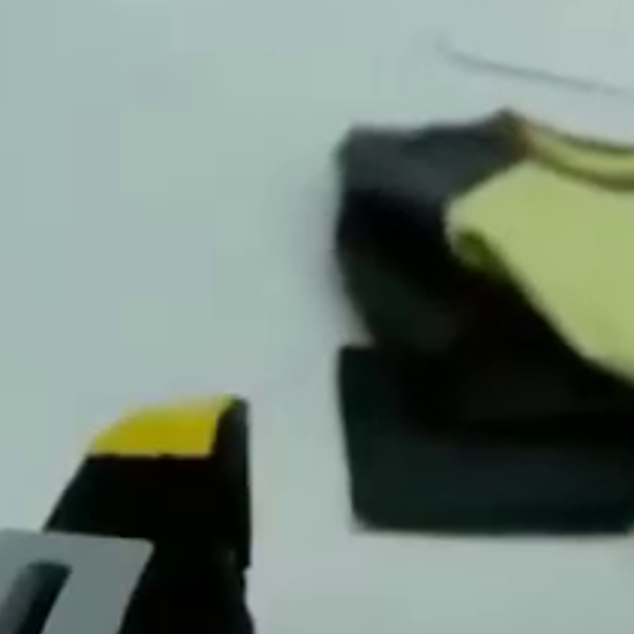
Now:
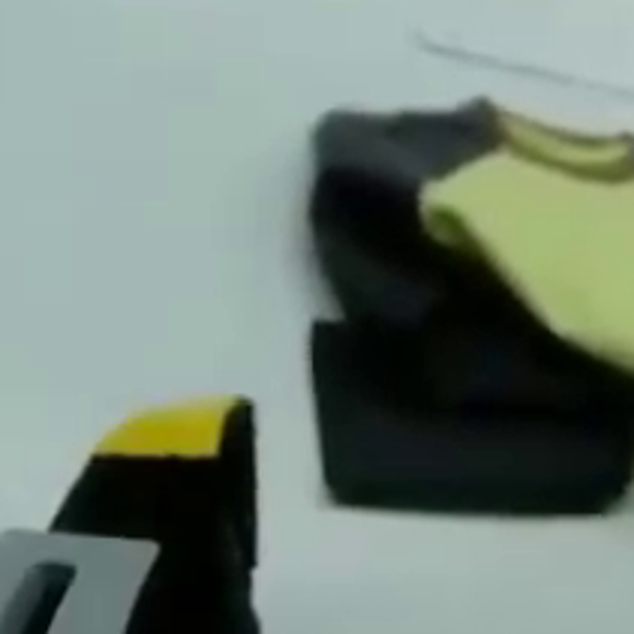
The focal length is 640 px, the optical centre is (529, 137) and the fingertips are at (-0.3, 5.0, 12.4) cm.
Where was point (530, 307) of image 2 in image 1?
[556, 329]
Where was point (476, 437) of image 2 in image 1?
[502, 459]
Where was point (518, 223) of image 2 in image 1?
[544, 240]
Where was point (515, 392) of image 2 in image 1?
[540, 414]
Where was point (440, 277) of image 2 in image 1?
[467, 301]
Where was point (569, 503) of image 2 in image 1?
[594, 522]
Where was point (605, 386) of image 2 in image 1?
[631, 407]
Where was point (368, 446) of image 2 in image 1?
[396, 471]
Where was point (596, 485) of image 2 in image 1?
[622, 504]
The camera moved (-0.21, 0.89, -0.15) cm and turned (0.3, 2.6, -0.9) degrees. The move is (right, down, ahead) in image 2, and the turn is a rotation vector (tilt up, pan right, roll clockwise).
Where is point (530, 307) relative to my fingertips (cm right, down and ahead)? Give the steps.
In image 1: (556, 329)
Lens distortion: small
With the camera's turn undone = (556, 329) rotated by (-0.3, -2.6, 0.9) degrees = (524, 333)
Parallax in y = 333 - 307 = 26 px
Pixels from centre = 333 - 137 = 196 px
Depth = (focal length * move down - pixels from centre * move ahead) / parallax = (640 * 0.89 - 196 * (-0.15)) / 26 = (569.6 - (-29.4)) / 26 = 599 / 26 = 23.0 cm
Right of the camera ≈ 0.0 cm
Down from the camera ≈ 6.3 cm
From the fingertips = (right, down, depth) - fingertips = (0.0, 6.3, 23.0) - (-0.3, 5.0, 12.4) = (0.3, 1.3, 10.6) cm
Would the fingertips close on that exact spot? no
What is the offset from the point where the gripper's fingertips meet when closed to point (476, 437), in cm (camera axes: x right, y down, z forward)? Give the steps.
In image 1: (502, 459)
Lens distortion: too large to triangulate
Depth by eye ≈ 19.0 cm
Right of the camera ≈ -1.7 cm
Down from the camera ≈ 9.7 cm
From the fingertips = (right, down, depth) - fingertips = (-1.7, 9.7, 19.0) - (-0.3, 5.0, 12.4) = (-1.4, 4.7, 6.6) cm
Would the fingertips close on that exact spot? no
